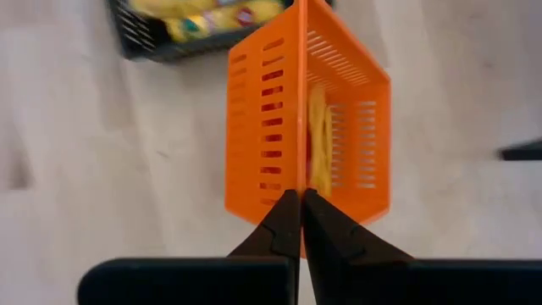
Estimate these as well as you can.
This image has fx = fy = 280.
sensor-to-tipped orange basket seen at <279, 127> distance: 11.9 centimeters.
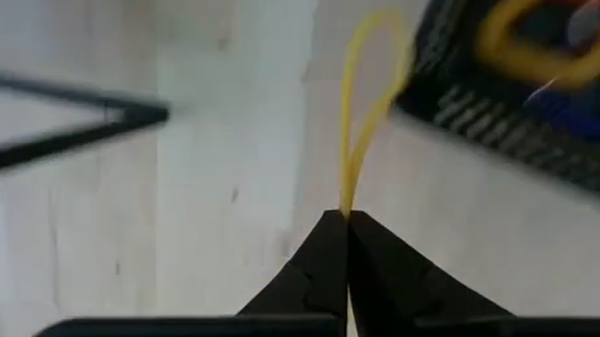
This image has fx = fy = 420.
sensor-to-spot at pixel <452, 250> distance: 22.6 centimeters.
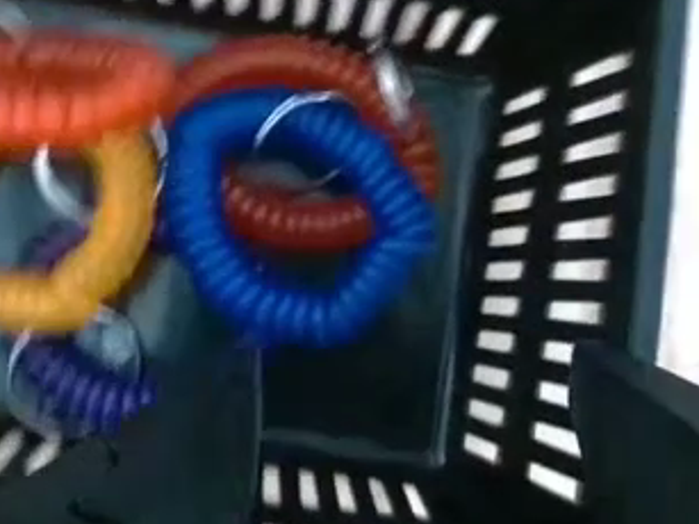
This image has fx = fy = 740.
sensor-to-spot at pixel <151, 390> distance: 14.7 centimeters.
